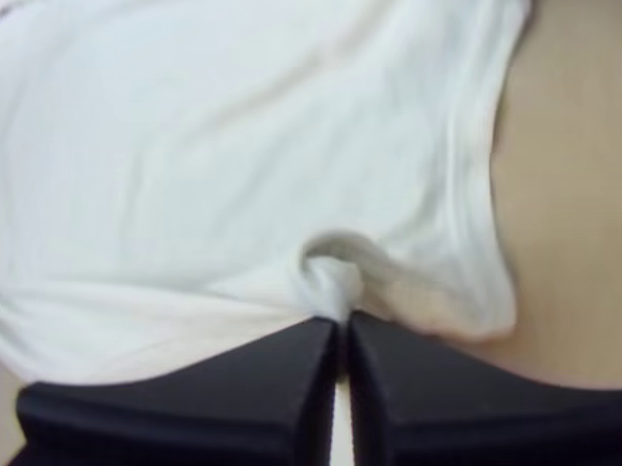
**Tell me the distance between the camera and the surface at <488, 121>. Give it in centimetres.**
20.9

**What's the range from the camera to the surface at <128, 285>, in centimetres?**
26.1

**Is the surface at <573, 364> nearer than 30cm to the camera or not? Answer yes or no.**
yes

